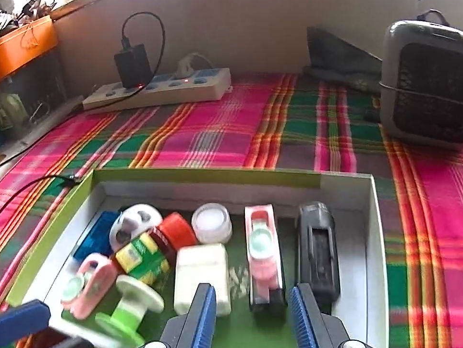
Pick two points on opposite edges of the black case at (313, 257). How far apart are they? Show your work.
Physical size ≈ 2.3 cm
Endpoints: (298, 257), (336, 257)
Size in the image = 336 - 298 = 38 px
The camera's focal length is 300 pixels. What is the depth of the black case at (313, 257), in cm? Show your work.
Depth = focal length * physical size / size in the image = 300 * 2.3 / 38 = 18.2 cm
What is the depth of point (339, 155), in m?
0.28
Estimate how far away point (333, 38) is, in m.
0.37
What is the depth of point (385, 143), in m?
0.29
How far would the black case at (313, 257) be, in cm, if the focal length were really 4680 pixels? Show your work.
Depth = focal length * physical size / size in the image = 4680 * 2.3 / 38 = 283.3 cm
